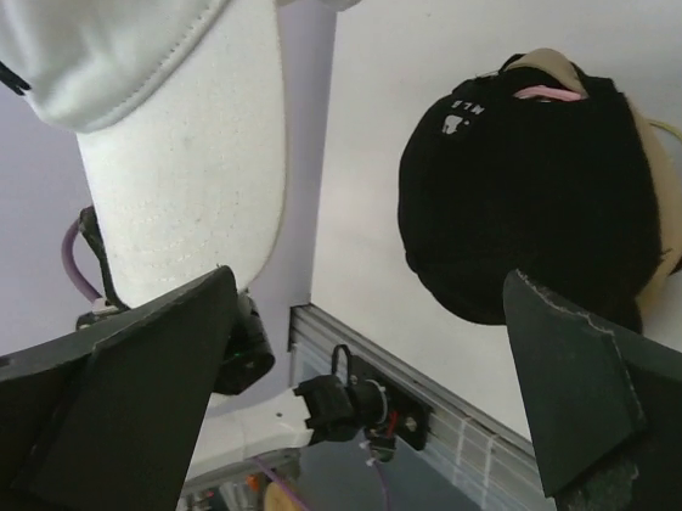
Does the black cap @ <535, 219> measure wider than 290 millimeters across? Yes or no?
no

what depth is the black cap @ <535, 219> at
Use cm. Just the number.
26.3

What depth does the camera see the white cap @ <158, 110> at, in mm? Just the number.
164

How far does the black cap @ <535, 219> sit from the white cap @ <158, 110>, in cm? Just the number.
19.2

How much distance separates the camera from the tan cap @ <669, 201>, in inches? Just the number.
10.5

